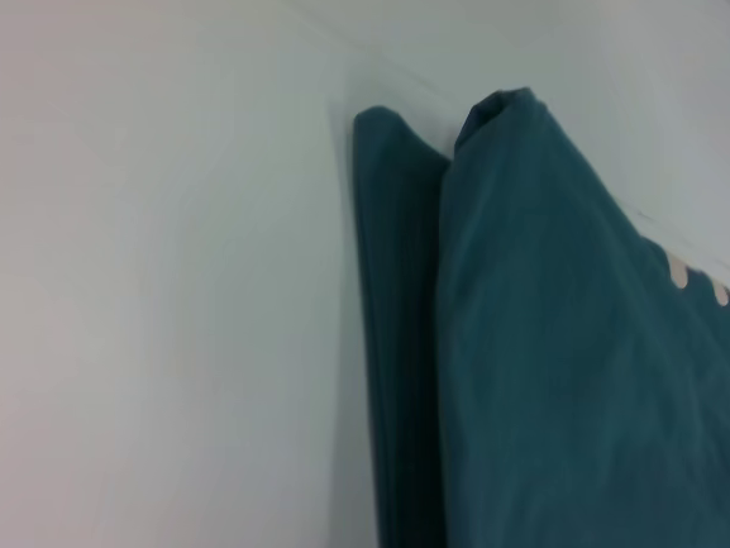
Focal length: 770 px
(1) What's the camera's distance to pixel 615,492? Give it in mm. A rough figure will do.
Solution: 291
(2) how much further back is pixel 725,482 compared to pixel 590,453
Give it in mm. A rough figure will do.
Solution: 59
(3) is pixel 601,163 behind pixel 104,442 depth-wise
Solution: Yes
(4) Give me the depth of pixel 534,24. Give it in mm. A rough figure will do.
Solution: 524
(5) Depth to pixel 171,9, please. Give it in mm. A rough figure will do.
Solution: 290
